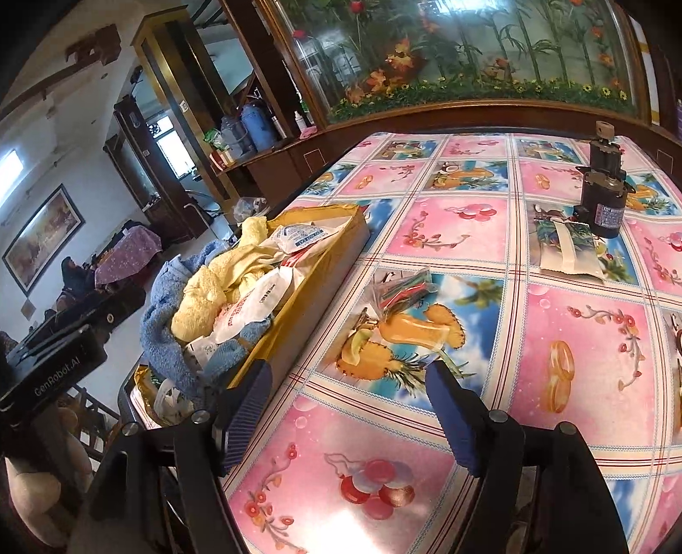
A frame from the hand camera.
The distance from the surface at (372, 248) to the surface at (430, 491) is 24.8 cm.
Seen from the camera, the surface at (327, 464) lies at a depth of 14.4 cm.
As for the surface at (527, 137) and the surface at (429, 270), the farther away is the surface at (527, 137).
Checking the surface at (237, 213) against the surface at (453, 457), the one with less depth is the surface at (453, 457).
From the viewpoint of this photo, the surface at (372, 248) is 30.3 cm away.
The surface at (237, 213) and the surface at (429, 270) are 202.3 cm apart.
